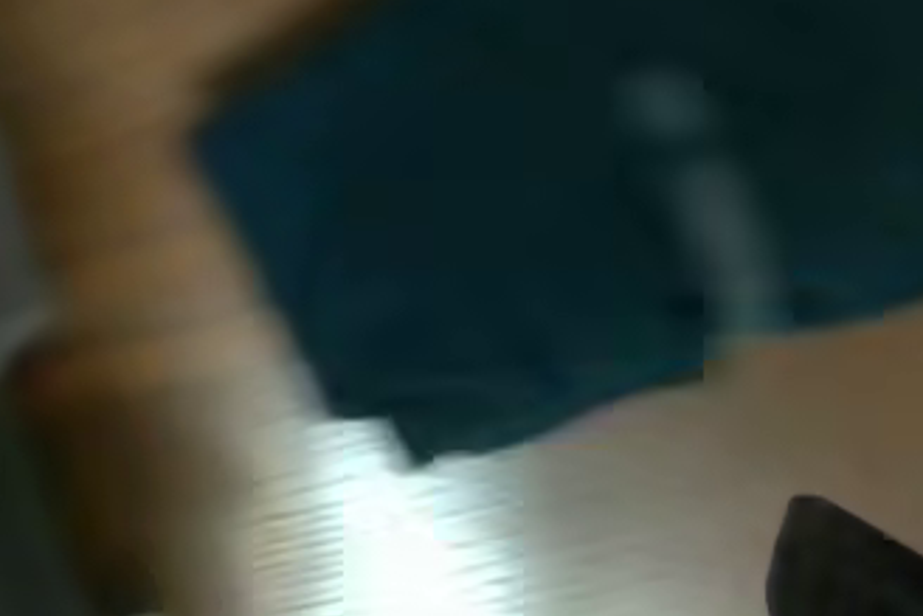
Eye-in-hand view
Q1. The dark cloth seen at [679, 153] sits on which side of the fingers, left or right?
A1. Right

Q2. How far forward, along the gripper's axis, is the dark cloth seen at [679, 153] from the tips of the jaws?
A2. 14.0 cm

